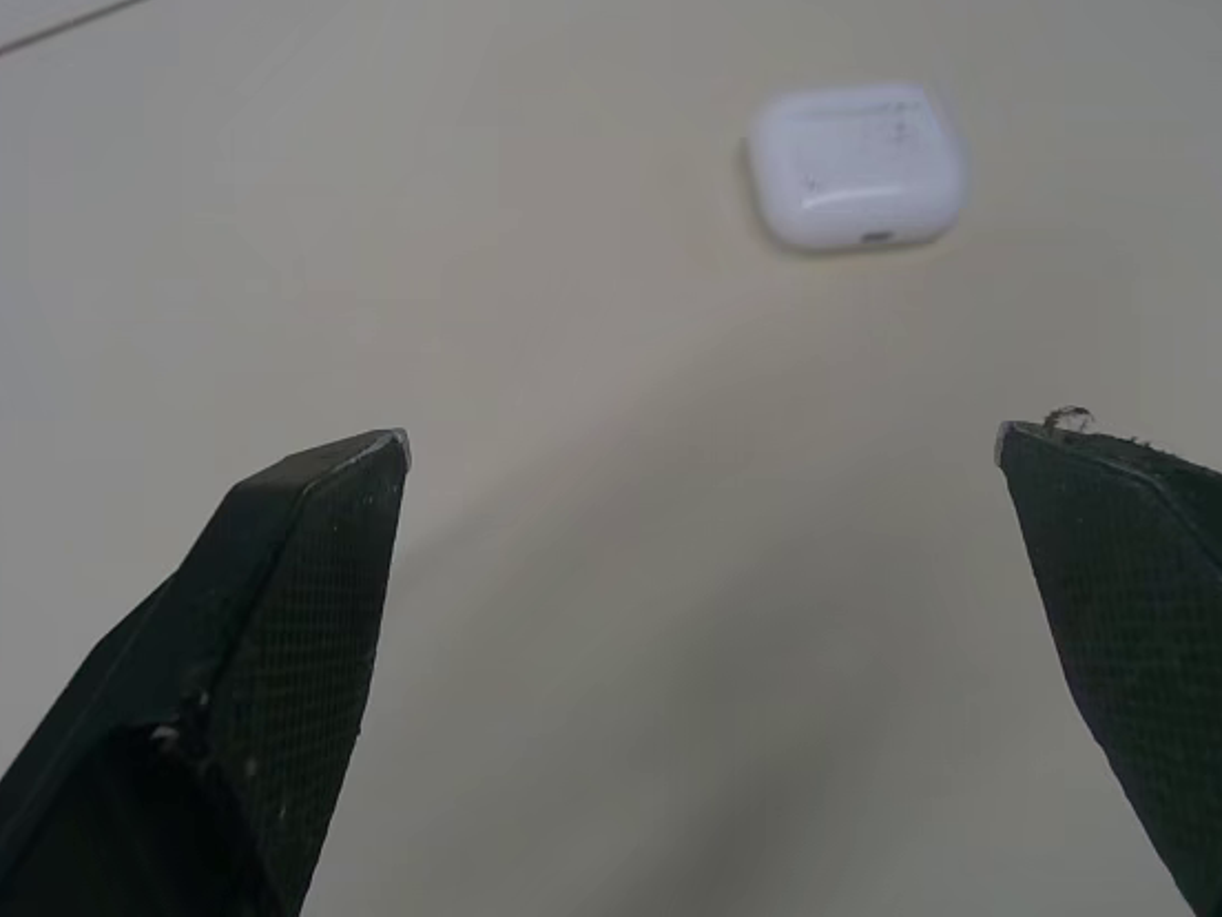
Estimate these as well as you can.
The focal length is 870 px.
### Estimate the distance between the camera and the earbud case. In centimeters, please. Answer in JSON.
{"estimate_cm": 19.3}

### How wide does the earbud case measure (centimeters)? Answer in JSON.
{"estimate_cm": 4.8}

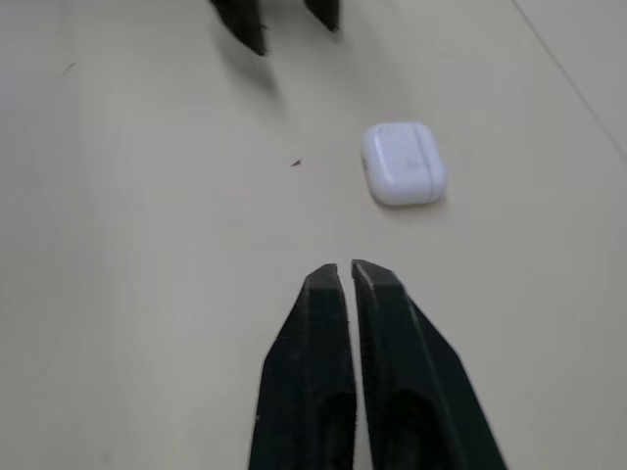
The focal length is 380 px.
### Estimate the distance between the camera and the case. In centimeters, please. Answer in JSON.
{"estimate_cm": 20.6}

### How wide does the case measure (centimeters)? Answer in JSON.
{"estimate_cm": 4.2}

